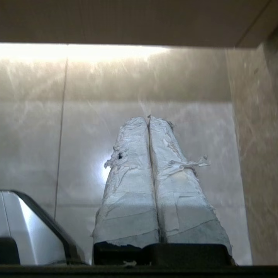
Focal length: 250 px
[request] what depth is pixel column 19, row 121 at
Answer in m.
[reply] Approximately 0.765 metres.
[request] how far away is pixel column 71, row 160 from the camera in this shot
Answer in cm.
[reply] Approximately 74.6 centimetres.
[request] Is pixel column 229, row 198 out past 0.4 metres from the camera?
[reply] yes
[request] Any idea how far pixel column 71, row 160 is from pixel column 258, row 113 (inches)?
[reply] I get 21.8 inches.
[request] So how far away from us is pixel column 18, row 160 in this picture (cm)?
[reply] Its depth is about 73.0 centimetres.
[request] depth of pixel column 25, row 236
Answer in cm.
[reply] 45.9 centimetres, roughly.
